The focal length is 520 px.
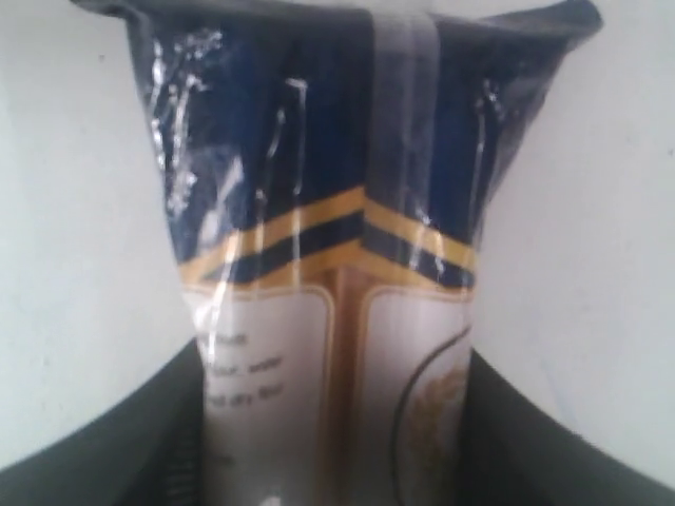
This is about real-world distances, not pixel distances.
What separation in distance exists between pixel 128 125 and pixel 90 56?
0.65 inches

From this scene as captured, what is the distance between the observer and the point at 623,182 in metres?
0.142

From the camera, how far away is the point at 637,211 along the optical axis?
144 mm

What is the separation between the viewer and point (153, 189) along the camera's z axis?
122mm

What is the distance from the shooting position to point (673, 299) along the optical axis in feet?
0.491

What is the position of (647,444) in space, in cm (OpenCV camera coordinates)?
(9.2, 6.4, 15.6)

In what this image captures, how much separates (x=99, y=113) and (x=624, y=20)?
132 millimetres

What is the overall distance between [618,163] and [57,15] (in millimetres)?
142

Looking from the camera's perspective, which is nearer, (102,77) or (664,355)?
(102,77)

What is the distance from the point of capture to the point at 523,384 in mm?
146

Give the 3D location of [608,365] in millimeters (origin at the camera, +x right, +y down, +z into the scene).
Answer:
(77, 38, 149)

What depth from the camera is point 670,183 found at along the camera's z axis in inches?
5.67

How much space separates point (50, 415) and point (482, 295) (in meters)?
0.112

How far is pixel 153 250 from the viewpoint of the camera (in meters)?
0.124

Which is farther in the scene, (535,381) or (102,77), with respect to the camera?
(535,381)

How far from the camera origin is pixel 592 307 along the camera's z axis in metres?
0.146

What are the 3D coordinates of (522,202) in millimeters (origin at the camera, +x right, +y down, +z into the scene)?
(49, -7, 138)

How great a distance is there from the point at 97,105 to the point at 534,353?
0.419ft

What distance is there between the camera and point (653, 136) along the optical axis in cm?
14.1

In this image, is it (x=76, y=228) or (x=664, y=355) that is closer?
(x=76, y=228)

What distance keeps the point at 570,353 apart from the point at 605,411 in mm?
22
